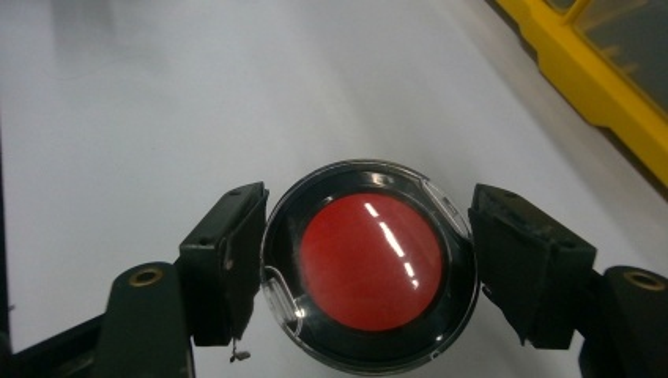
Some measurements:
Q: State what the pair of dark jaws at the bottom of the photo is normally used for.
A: They are used for gripping and holding objects.
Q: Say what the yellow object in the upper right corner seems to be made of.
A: It seems to be made of hard plastic.
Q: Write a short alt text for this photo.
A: A round black case with a clear lid and a red center sits between two dark gripper fingers above a pale surface.
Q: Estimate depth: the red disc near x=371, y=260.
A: I'd say 0.081 m.
